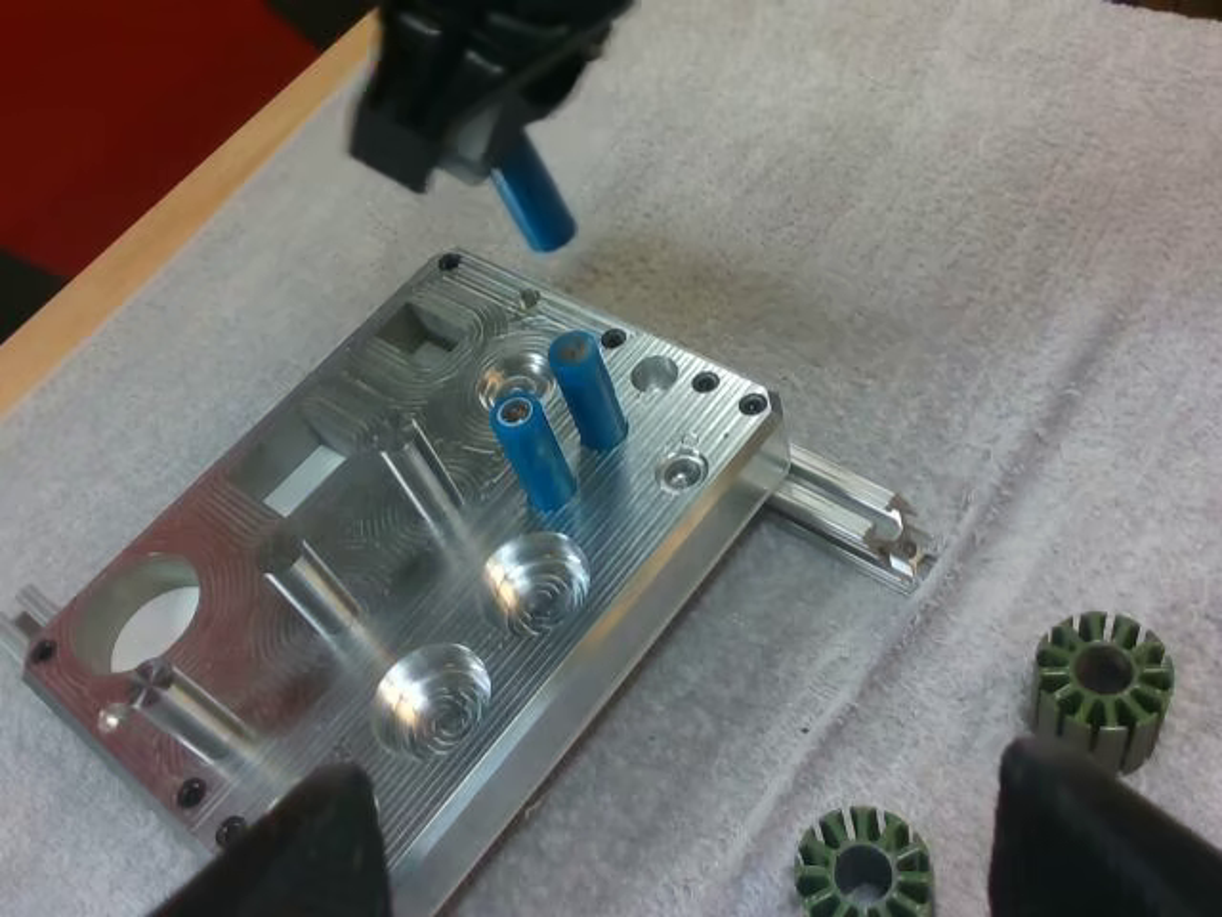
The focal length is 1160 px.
Prompt: Would you mind estimating how wide the smooth blue cylinder near <520, 421> is? Reply in plain English.
Response: About 18mm, judging by the image.

Prompt: Estimate the camera's range to the smooth blue cylinder near <520, 421>. Reply in plain English.
Response: Looks like 382mm.

